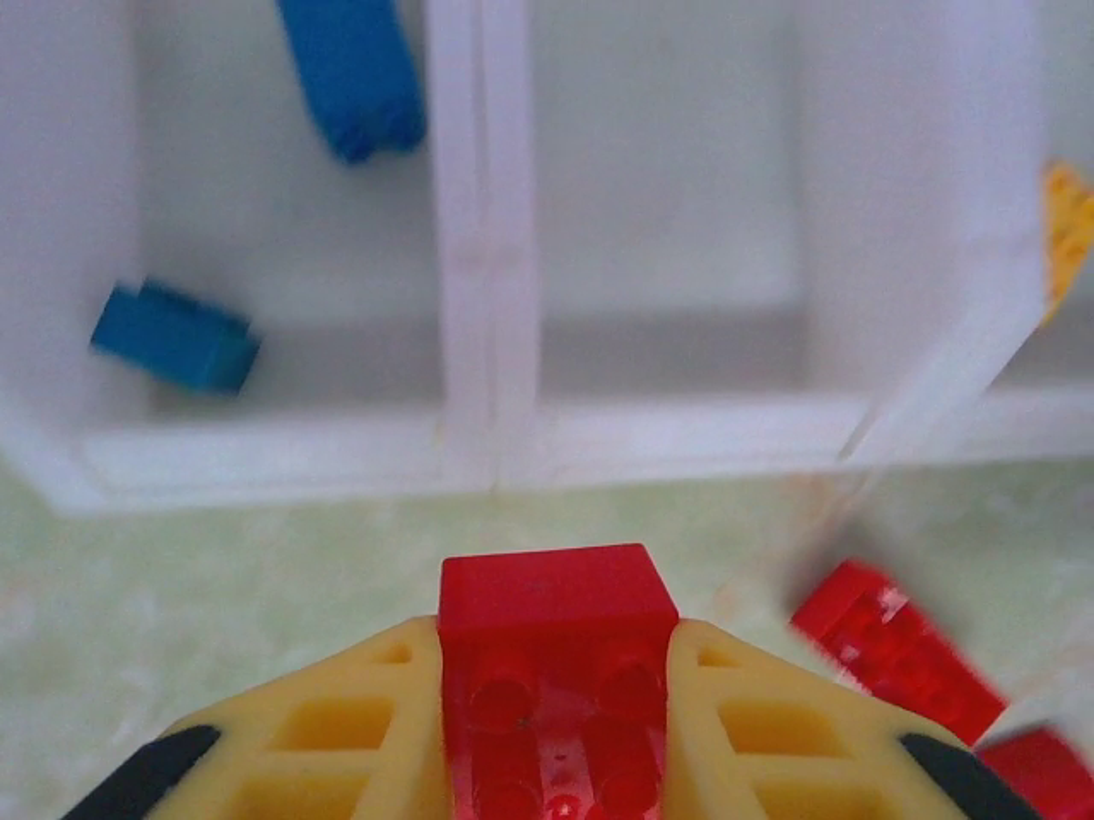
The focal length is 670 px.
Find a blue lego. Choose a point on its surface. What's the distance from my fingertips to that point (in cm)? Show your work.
Where the fingertips would meet: at (554, 619), depth ~ 9.5 cm
Blue lego: at (192, 342), depth ~ 18.4 cm
Forward = object depth - fingertip depth = 18.4 - 9.5 = 8.9 cm
Right of the fingertips ~ -9.9 cm
Down from the fingertips ~ -4.8 cm
Distance = sqrt(forward**2 + right**2 + down**2) = sqrt(8.9**2 + (-9.9)**2 + (-4.8)**2) = 14.2 cm
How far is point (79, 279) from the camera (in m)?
0.18
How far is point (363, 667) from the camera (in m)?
0.08
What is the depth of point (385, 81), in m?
0.19
